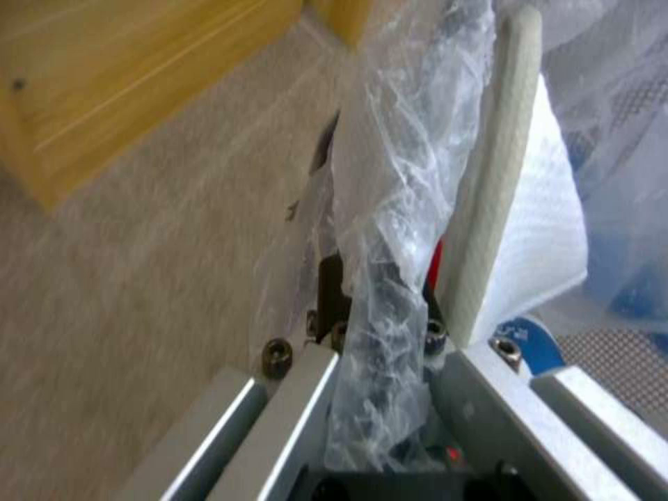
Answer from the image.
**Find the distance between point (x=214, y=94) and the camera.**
25.9 inches

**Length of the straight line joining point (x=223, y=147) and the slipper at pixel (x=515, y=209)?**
22.9 inches

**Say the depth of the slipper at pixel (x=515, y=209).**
4.7 inches

